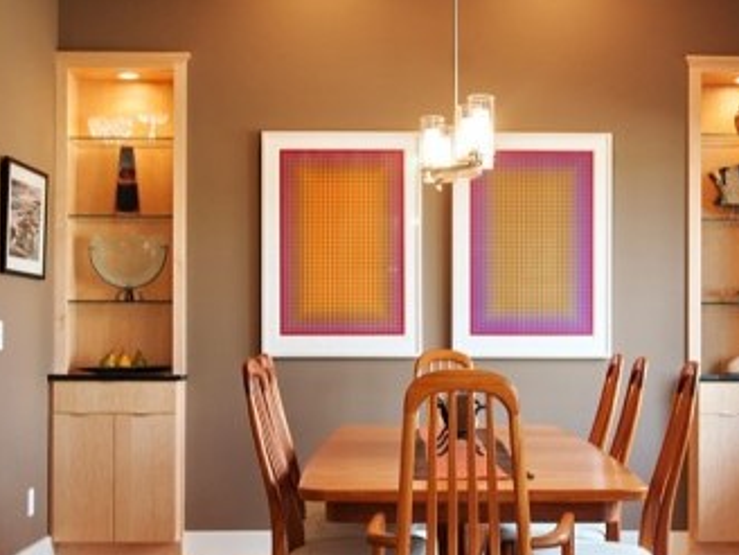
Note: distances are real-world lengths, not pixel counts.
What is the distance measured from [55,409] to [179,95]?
5.40 ft

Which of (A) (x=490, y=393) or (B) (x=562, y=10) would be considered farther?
(B) (x=562, y=10)

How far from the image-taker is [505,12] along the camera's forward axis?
18.7 feet

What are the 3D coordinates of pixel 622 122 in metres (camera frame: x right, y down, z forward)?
(1.28, -0.78, 5.64)

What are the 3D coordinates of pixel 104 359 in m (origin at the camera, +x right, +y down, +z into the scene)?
(-1.33, 0.42, 5.86)

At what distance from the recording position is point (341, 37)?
5.74 meters

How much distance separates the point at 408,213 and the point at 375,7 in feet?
3.44

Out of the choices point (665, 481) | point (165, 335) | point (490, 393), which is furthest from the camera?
point (165, 335)

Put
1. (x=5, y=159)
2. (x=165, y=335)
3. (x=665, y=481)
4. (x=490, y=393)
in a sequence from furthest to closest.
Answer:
(x=165, y=335) → (x=5, y=159) → (x=665, y=481) → (x=490, y=393)

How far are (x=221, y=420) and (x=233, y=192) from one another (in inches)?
44.6

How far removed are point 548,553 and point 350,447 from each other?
0.75 meters

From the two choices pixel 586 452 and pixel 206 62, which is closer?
pixel 586 452

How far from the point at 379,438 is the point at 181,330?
6.17 ft

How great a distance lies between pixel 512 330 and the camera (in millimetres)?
5599

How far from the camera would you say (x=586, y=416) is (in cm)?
557

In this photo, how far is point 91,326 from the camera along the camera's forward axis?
5.89 meters

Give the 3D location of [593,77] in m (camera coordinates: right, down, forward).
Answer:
(1.13, -1.00, 5.65)

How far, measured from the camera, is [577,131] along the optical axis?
5641 millimetres

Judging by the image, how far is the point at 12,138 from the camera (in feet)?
16.8

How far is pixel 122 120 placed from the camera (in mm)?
5891

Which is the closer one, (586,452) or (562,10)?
(586,452)

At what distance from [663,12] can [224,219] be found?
2447mm

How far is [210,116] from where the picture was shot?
5759mm
